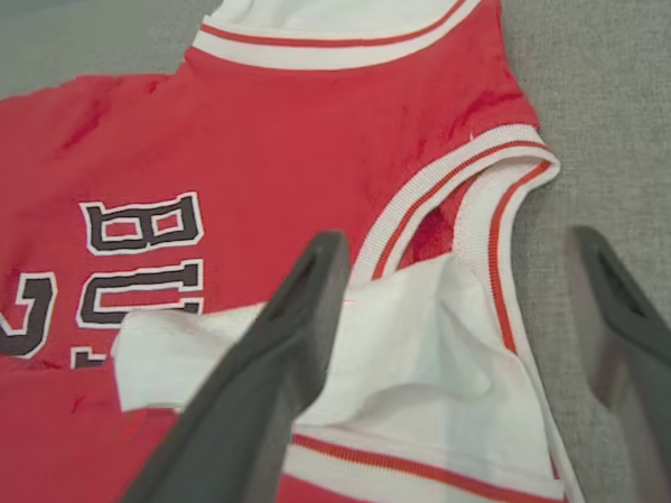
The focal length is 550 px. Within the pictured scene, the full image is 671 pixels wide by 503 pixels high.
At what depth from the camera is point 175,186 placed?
0.835ft

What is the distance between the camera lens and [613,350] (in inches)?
3.09

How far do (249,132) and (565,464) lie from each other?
179 mm

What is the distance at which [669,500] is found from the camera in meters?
0.062

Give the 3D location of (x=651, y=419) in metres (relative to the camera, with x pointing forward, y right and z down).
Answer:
(0.068, 0.041, 0.022)

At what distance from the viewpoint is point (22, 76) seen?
13.86 inches

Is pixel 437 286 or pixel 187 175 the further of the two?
pixel 187 175

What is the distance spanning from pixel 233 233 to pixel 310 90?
0.228 feet

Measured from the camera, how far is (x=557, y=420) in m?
0.158

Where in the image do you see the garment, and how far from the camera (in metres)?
(166, 156), 0.264 metres

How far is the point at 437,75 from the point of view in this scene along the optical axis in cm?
20.9

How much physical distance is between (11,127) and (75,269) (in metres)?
0.112

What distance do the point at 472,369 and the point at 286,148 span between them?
0.126 metres

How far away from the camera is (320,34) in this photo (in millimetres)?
240

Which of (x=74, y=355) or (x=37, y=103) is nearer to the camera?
(x=74, y=355)

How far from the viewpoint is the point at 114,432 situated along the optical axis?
218mm

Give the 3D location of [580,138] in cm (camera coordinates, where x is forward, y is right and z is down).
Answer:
(18.2, 8.6, -4.0)
